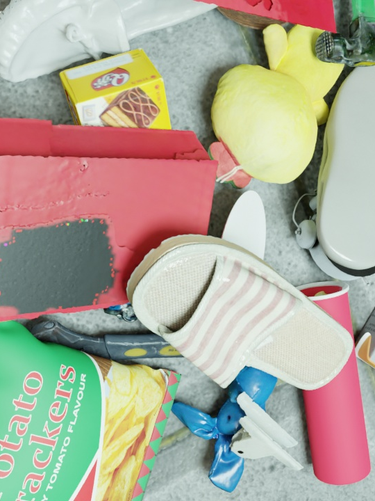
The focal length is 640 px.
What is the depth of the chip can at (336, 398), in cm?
72.9
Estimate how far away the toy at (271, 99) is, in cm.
66.9
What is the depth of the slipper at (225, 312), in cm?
58.8
